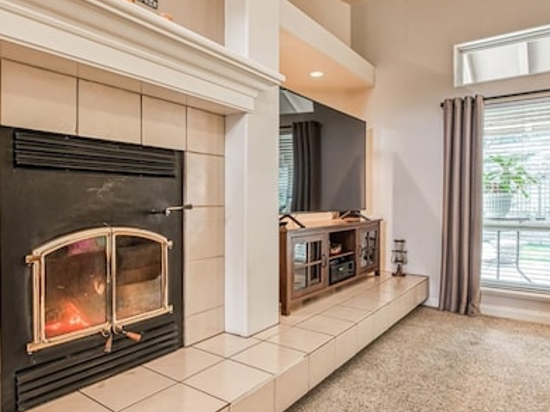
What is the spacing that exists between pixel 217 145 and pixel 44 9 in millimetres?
1068

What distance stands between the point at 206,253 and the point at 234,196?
0.35 metres

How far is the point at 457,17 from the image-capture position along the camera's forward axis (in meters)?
3.56

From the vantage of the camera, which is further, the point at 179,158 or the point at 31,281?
the point at 179,158

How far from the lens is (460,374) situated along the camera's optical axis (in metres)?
2.30

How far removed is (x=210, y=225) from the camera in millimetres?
2122

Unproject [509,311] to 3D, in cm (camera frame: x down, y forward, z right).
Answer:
(89, 342, 198)

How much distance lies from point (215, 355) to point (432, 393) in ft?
3.72

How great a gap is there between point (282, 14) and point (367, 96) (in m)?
1.71

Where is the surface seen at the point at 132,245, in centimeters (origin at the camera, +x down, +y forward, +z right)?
(18, 177, -65)

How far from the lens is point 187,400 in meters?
1.49

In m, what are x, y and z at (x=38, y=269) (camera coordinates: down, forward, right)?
(0.23, 1.41, -0.87)

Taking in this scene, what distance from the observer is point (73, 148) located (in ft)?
4.98

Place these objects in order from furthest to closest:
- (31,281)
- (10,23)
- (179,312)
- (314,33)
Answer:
(314,33) → (179,312) → (31,281) → (10,23)

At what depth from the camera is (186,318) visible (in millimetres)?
2011

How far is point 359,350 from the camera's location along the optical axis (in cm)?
249

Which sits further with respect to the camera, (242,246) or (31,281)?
(242,246)

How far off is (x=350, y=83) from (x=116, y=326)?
10.4ft

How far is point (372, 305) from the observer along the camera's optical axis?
2.84 metres

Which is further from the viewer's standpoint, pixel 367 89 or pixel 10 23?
pixel 367 89

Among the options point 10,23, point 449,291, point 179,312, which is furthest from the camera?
point 449,291

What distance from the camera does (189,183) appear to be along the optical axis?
2.00m

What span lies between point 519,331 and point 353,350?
61.3 inches
